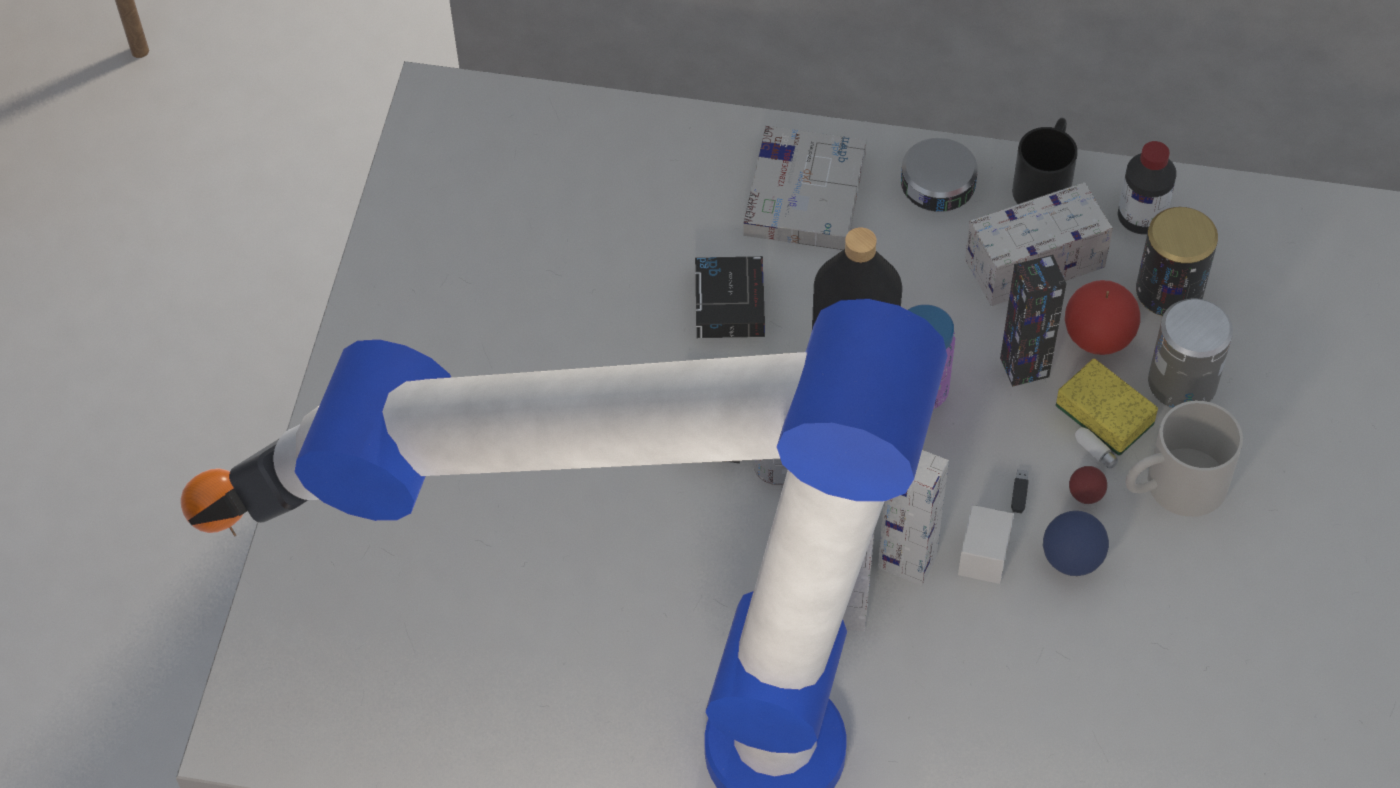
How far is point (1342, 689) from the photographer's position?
2504mm

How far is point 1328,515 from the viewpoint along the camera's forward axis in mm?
2613

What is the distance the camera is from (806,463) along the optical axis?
189.5 cm

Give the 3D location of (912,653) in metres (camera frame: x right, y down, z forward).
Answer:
(0.214, 0.261, 2.533)

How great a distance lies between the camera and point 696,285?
9.023ft

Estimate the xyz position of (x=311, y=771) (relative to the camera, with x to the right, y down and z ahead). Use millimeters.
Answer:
(-381, 371, 2473)

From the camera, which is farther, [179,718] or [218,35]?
[218,35]

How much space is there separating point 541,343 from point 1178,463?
69.7 cm

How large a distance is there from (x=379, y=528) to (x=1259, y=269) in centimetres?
100.4

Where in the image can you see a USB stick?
(1020, 491)

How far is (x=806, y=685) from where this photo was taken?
2.272 m

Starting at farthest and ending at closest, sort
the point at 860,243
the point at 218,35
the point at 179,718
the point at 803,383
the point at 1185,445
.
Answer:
1. the point at 218,35
2. the point at 179,718
3. the point at 1185,445
4. the point at 860,243
5. the point at 803,383

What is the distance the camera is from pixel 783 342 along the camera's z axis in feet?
8.992

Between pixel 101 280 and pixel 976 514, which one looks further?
pixel 101 280

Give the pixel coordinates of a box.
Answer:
(1032, 320)

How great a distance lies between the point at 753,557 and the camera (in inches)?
102.21

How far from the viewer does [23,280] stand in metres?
3.667

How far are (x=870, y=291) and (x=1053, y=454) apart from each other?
13.09 inches

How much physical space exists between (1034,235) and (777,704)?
0.712 metres
